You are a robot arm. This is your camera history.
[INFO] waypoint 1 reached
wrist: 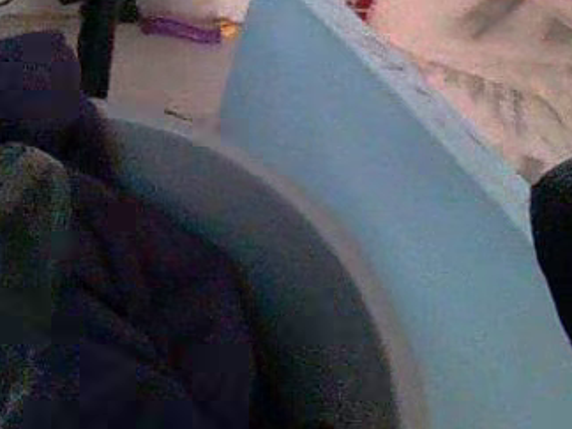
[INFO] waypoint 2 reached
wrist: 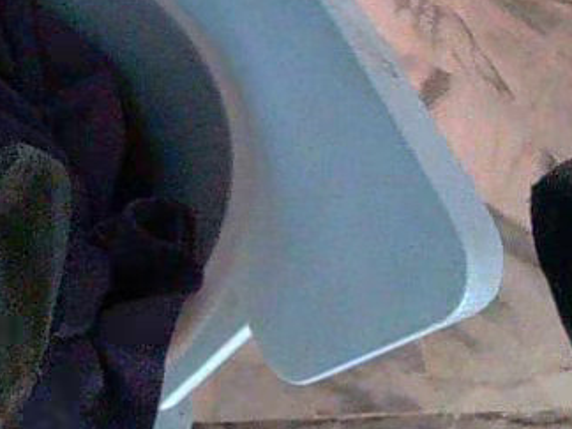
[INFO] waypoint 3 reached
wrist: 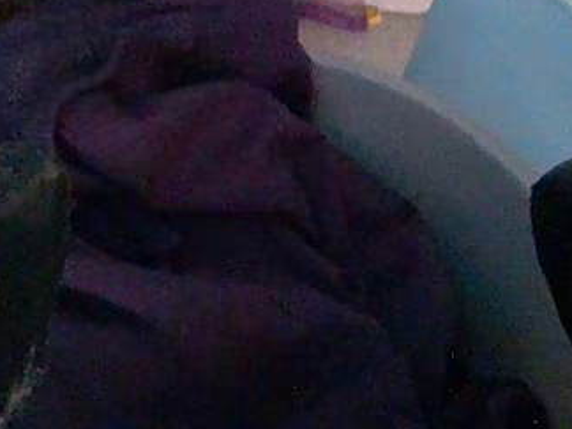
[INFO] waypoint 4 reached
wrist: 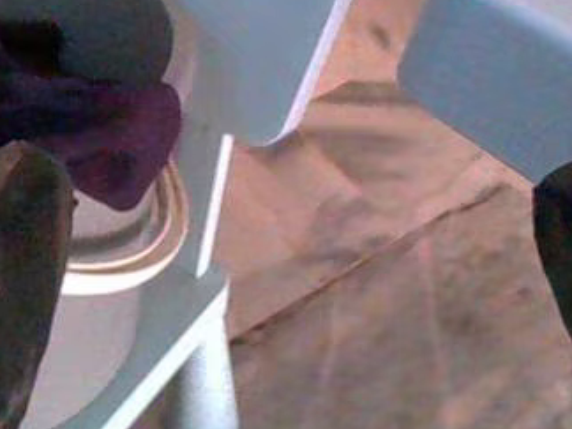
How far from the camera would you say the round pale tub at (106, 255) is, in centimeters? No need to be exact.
In this image, the depth of the round pale tub at (106, 255) is roughly 41cm.
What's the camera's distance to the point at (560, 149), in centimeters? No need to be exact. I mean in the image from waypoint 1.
Relative to the camera, the point at (560, 149) sits at a depth of 153cm.
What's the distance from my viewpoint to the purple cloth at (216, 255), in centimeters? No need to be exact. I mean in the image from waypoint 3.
The z-distance from the camera to the purple cloth at (216, 255) is 33cm.
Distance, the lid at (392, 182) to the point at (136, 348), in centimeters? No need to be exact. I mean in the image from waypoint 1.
As the crow flies, the lid at (392, 182) to the point at (136, 348) is 16cm.
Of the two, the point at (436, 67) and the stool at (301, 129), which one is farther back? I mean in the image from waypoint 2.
Of the two, the point at (436, 67) and the stool at (301, 129), the farther is the point at (436, 67).
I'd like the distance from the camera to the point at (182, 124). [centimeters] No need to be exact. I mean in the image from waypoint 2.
The camera sees the point at (182, 124) at a depth of 45cm.
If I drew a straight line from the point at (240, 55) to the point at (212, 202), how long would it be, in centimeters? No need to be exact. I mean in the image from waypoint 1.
The distance of the point at (240, 55) from the point at (212, 202) is about 13cm.
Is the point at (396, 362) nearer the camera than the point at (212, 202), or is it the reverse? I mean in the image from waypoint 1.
Between the point at (396, 362) and the point at (212, 202), the one closer to the camera is the point at (396, 362).
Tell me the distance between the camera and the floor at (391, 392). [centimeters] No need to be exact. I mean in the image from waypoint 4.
The depth at the floor at (391, 392) is 102cm.
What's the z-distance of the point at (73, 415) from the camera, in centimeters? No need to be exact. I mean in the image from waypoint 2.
The distance from the camera to the point at (73, 415) comes out to 26cm.
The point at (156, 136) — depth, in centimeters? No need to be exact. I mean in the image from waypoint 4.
The point at (156, 136) is at a depth of 37cm.
